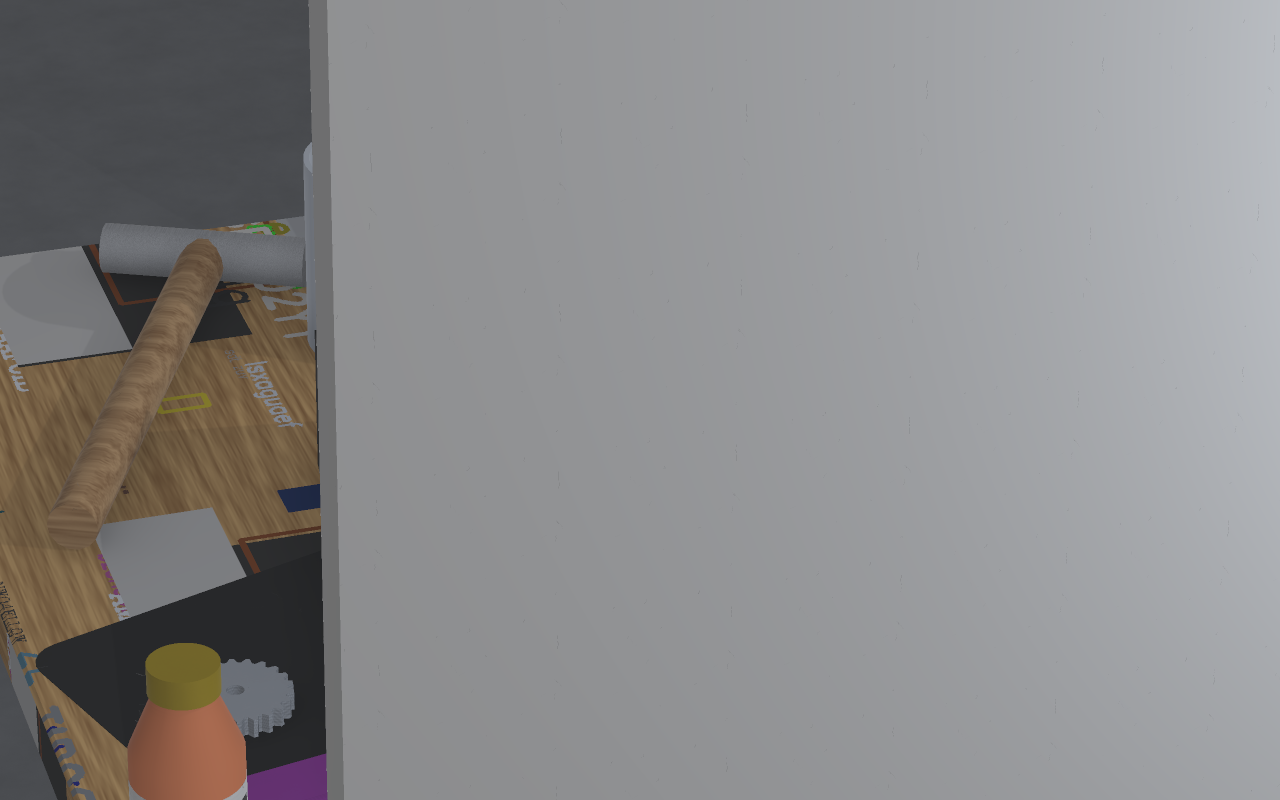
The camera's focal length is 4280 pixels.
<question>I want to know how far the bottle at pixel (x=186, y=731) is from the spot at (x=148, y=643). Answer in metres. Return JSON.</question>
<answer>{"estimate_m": 0.27}</answer>
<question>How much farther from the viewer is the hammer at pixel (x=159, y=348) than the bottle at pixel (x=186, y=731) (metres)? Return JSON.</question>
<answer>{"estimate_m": 0.46}</answer>
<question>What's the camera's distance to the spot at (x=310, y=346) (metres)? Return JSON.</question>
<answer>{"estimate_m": 2.22}</answer>
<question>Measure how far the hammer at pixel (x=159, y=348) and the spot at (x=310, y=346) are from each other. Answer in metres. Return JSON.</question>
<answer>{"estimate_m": 0.09}</answer>
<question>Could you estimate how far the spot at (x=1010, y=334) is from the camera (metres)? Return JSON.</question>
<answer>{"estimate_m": 1.29}</answer>
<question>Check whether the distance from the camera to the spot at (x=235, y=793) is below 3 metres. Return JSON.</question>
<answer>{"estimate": true}</answer>
